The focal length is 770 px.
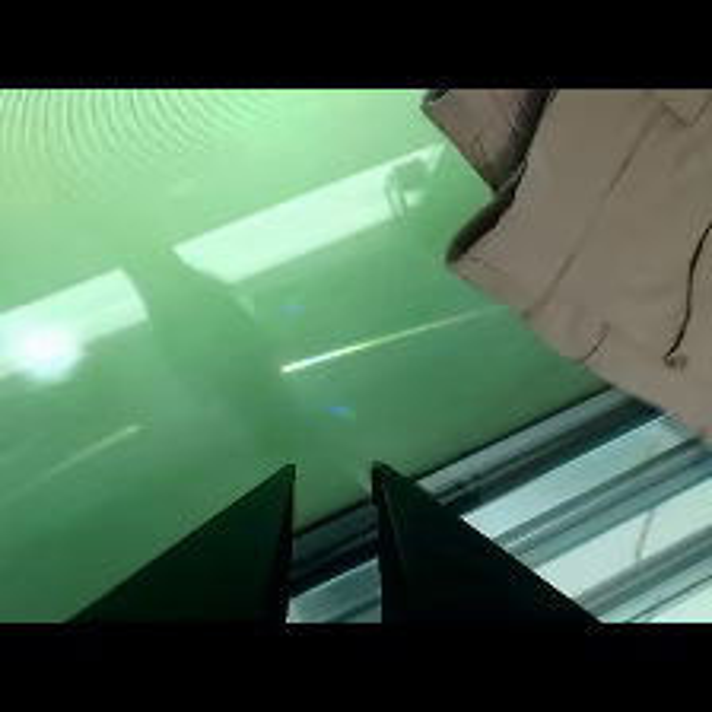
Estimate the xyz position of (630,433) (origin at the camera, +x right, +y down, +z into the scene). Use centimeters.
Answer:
(14.3, 3.1, 36.5)

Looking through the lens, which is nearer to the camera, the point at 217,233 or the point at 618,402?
the point at 217,233

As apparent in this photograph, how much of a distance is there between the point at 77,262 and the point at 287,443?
11.1cm

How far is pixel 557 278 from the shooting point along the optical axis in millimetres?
307

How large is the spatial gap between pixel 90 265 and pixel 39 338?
31mm

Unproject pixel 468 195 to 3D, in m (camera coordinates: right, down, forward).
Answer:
(0.050, -0.064, 0.280)

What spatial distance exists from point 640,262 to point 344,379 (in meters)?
0.13

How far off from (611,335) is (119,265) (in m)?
0.21

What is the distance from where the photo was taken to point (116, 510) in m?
0.30

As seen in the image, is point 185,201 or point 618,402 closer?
point 185,201

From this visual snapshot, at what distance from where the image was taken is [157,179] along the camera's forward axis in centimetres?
24.3

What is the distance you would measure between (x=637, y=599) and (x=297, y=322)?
269 mm

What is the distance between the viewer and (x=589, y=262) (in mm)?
307

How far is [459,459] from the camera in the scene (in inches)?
13.55

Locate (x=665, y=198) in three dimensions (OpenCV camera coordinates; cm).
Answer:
(13.3, -6.8, 30.4)

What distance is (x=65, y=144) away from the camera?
9.03 inches

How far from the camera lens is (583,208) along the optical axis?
29.4 cm

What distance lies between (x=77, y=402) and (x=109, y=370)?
17 millimetres

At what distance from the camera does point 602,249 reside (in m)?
0.31

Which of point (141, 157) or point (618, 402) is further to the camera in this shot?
point (618, 402)

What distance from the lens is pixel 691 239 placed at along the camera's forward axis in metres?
0.32
